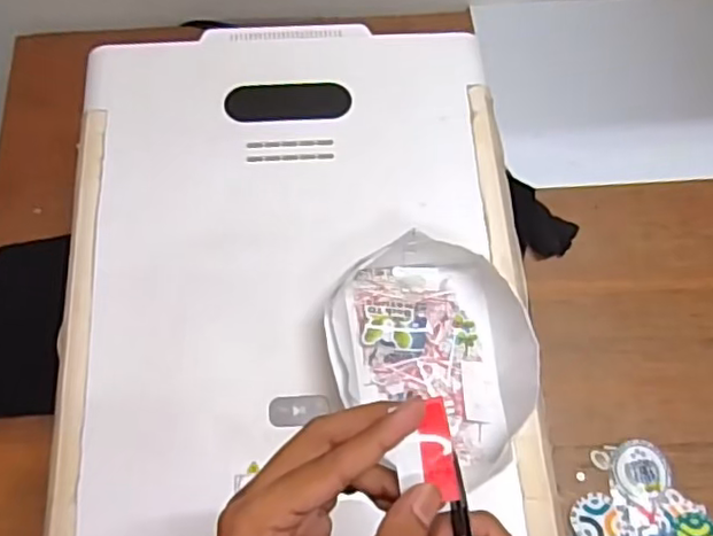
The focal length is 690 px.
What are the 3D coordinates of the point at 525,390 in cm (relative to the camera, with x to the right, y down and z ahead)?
(13.4, 9.8, 55.6)

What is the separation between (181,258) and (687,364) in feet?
1.79

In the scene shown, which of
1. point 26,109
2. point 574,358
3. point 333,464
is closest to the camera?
point 333,464

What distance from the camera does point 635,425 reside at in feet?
2.44

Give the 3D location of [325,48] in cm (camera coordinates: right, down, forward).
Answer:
(-3.2, -22.4, 70.6)

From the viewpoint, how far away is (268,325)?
59.7cm

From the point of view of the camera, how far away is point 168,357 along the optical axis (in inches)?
22.97

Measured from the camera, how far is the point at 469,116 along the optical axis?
2.219 feet

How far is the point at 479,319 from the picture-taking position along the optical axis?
59.3 centimetres

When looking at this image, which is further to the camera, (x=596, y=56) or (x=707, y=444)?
(x=596, y=56)

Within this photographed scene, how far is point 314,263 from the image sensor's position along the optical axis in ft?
2.02

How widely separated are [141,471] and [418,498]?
31.9 centimetres

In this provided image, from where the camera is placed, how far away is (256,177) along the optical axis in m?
0.65

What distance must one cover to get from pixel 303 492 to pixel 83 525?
0.32 m

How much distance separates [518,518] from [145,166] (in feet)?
1.47

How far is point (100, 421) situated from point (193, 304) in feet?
0.41

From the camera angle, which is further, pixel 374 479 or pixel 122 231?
pixel 122 231

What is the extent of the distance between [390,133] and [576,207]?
0.30m

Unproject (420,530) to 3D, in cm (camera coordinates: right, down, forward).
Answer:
(2.7, 11.3, 29.7)

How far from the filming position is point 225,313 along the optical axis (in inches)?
23.72

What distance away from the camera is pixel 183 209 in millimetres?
634

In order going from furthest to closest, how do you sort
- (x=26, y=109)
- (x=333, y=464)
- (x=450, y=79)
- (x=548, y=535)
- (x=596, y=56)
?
(x=596, y=56) → (x=26, y=109) → (x=450, y=79) → (x=548, y=535) → (x=333, y=464)

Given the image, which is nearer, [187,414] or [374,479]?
[374,479]
